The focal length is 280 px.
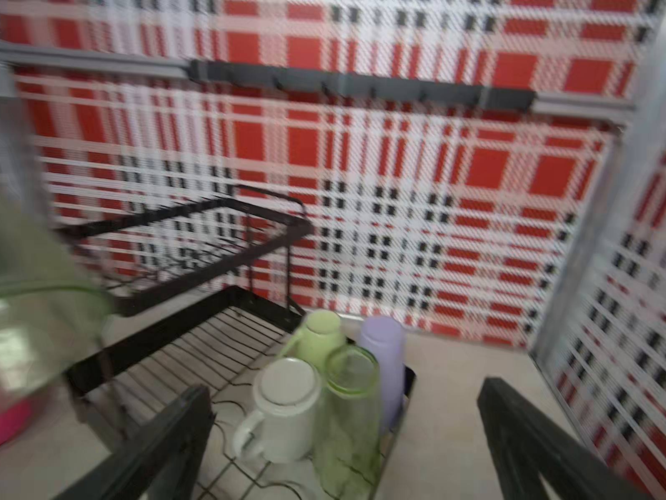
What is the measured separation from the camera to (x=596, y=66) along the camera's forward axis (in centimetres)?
43.0

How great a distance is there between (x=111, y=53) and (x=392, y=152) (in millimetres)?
590

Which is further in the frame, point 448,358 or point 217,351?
point 448,358

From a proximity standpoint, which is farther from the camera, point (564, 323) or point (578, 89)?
point (564, 323)

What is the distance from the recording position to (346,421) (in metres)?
0.287

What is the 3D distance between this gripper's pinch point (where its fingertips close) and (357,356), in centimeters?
22.9

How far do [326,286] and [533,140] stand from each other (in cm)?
51.0

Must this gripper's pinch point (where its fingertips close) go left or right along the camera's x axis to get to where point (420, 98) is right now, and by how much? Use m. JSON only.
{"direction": "right", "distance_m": 0.144}

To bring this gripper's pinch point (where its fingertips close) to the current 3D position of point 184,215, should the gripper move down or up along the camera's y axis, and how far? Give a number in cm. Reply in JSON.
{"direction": "up", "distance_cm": 10.3}

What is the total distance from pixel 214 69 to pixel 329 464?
59.7cm

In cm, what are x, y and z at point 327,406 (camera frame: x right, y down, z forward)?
(-0.5, 15.0, 29.1)

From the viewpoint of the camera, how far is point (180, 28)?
527mm

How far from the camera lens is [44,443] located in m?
0.373

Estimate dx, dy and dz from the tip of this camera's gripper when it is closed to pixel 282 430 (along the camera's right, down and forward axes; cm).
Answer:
(-6.2, 14.7, 23.6)

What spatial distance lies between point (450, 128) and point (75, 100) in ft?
2.580

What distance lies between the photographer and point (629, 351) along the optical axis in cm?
41.3

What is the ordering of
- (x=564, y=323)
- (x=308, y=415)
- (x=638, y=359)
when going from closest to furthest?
(x=308, y=415) < (x=638, y=359) < (x=564, y=323)

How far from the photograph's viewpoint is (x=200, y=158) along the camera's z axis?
625 millimetres

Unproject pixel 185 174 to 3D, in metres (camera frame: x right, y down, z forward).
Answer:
(-0.336, -0.160, 0.647)

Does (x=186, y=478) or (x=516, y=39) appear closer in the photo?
(x=186, y=478)

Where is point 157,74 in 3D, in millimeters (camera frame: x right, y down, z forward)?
(-333, -312, 540)

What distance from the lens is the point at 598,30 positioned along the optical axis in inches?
16.29

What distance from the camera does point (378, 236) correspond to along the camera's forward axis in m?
0.625

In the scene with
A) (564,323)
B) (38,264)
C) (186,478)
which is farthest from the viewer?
(564,323)

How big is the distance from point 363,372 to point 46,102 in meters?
0.850

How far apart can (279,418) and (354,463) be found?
0.308 ft

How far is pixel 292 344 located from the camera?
416 millimetres
